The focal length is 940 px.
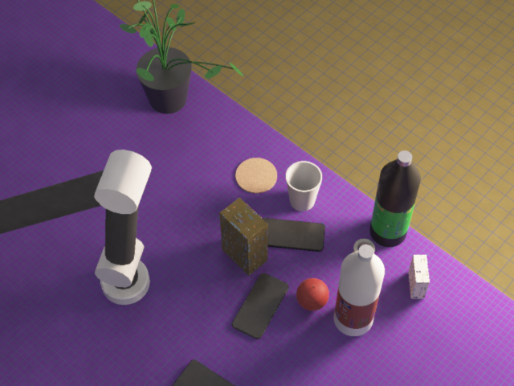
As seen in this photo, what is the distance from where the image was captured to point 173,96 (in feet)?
7.708

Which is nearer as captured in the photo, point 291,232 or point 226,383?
point 226,383

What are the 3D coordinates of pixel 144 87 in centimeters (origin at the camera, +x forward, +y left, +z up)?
(233.3, 27.7, 26.1)

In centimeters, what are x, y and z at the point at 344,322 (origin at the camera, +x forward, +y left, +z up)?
(205.5, -19.0, -28.2)

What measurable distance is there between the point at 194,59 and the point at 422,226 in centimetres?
102.7

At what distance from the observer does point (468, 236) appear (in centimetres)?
300.2

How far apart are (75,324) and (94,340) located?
59 millimetres

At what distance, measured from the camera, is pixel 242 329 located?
2.096 metres

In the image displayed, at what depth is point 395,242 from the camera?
2.198 metres

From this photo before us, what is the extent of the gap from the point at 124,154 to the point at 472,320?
885 mm

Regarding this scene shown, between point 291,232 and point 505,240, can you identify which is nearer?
point 291,232

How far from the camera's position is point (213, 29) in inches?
136.74

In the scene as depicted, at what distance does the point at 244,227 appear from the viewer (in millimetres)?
2049

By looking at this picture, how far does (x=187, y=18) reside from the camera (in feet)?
11.494

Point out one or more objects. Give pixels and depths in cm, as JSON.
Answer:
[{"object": "box", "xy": [244, 236], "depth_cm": 203.7}, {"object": "bottle", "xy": [358, 291], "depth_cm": 190.9}]

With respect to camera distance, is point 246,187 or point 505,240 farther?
point 505,240

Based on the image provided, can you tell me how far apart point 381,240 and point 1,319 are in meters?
0.885

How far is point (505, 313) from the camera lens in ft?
6.964
